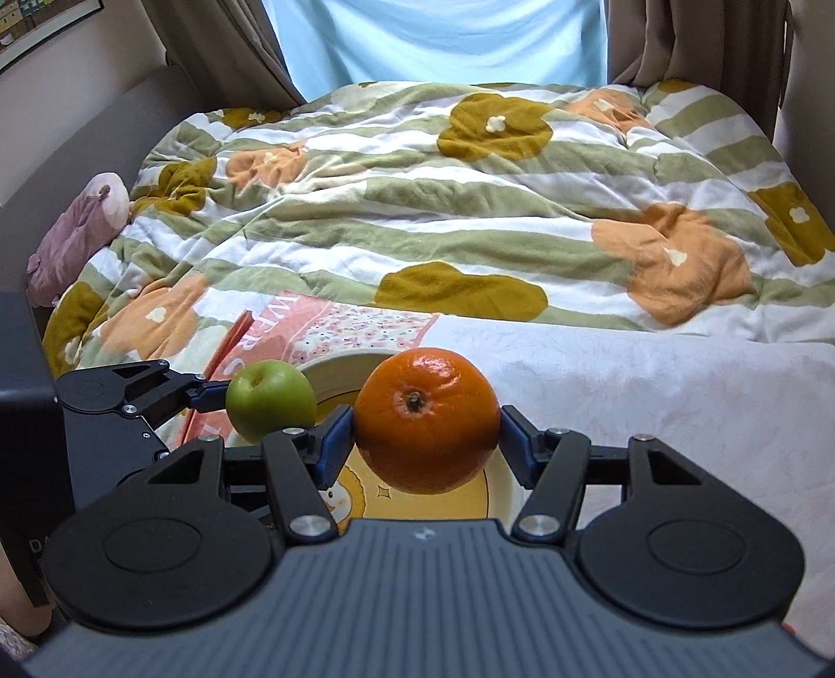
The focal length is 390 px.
A gripper closing on the orange at (424,410) needs an opening of about 48 mm.
Depth comparison of the orange at (424,410) and the pink plush toy at (94,220): the farther is the pink plush toy.
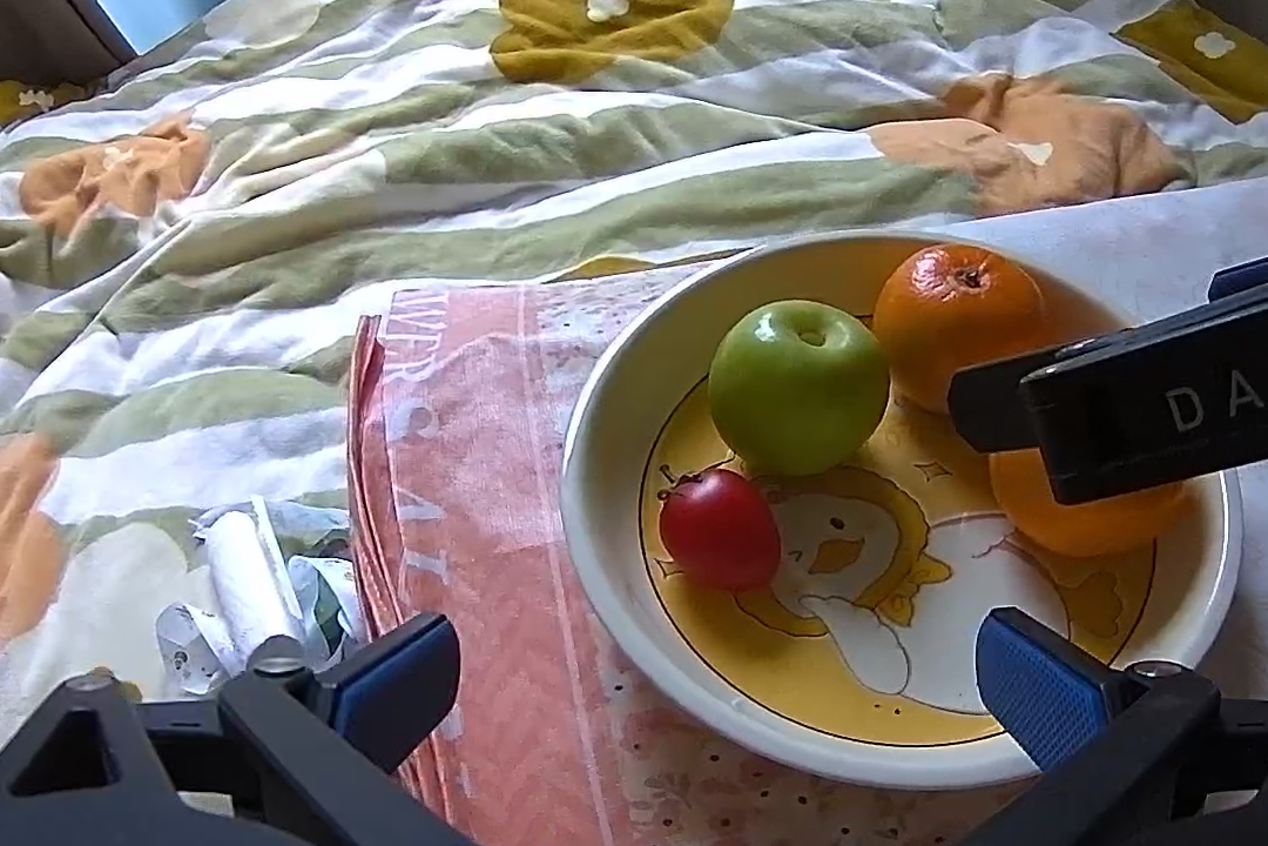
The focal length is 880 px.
A gripper closing on the green apple at (798,375) needs an opening of about 52 mm.
Depth comparison of the green apple at (798,375) and the flowered quilt at (87,311): the farther is the flowered quilt.
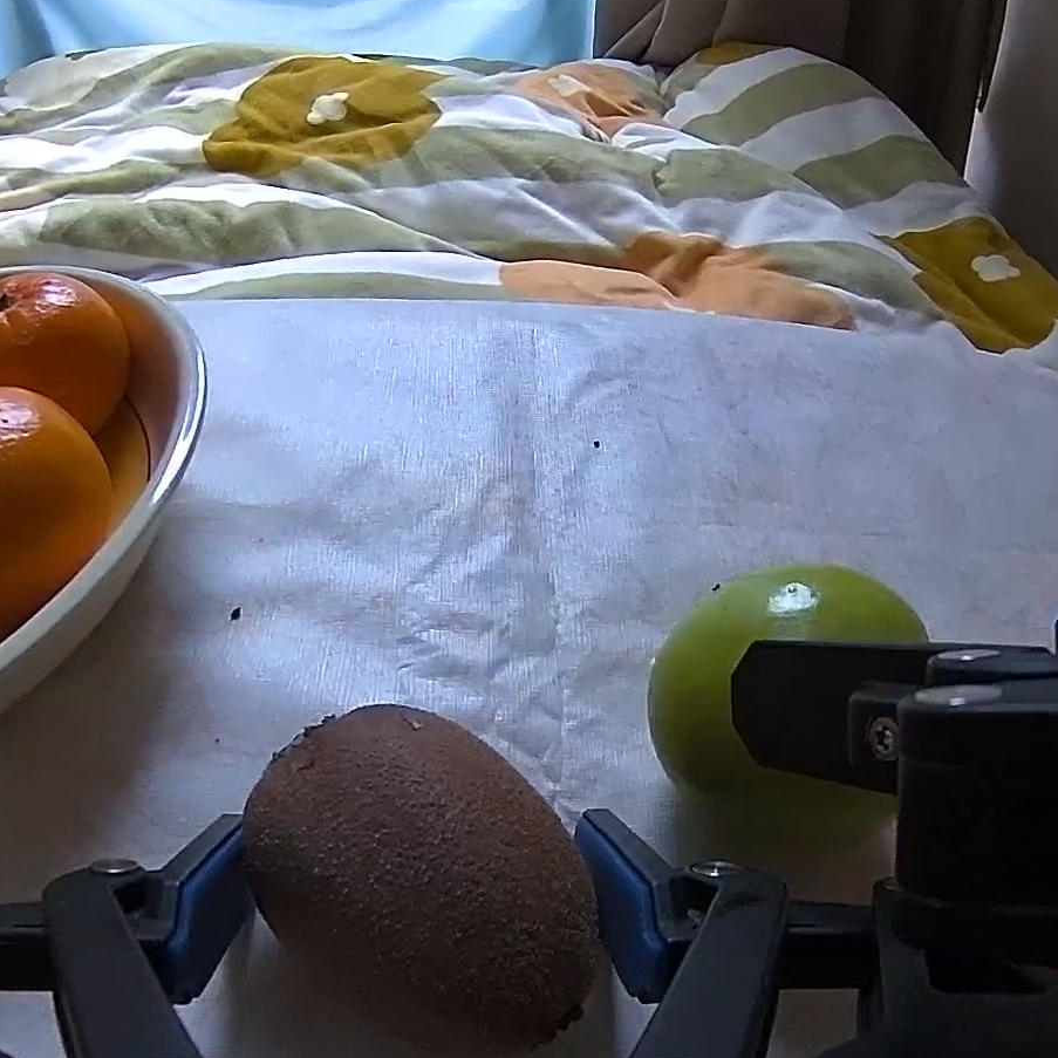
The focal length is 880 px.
A gripper closing on the brown kiwi at (407,861) needs an opening of about 40 mm.
Depth comparison of the brown kiwi at (407,861) and the white oval bowl at (166,391): the farther is the white oval bowl.
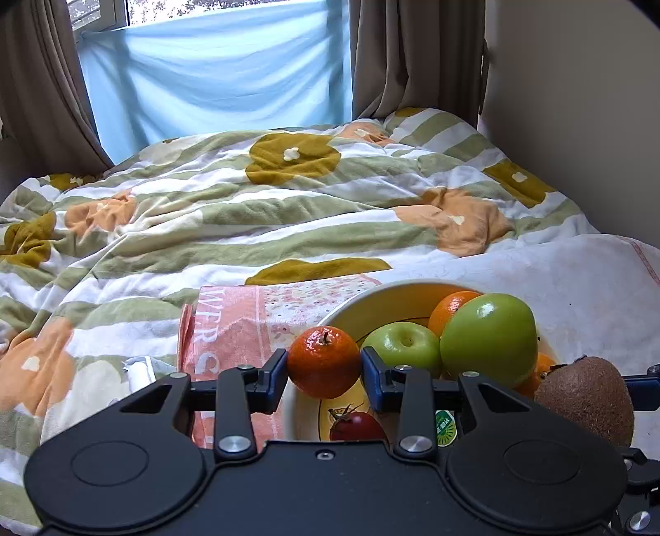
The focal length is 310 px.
A gripper closing on the tangerine at (324,363) needs an opening of about 34 mm.
